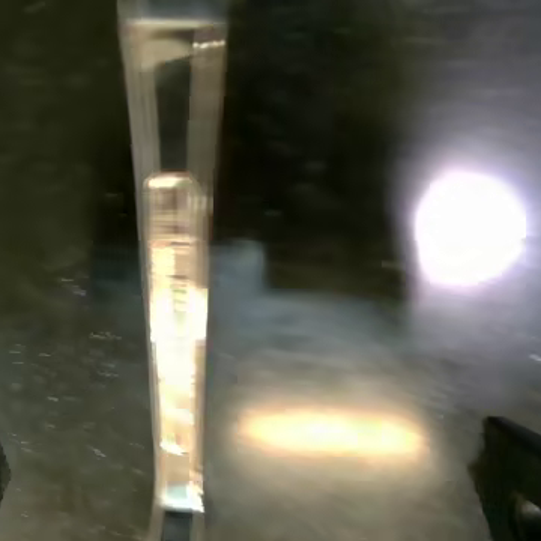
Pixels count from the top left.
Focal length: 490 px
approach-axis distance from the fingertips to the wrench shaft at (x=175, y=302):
34 millimetres.
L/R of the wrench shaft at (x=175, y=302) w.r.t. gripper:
Left.
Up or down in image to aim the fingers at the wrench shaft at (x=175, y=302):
Up.
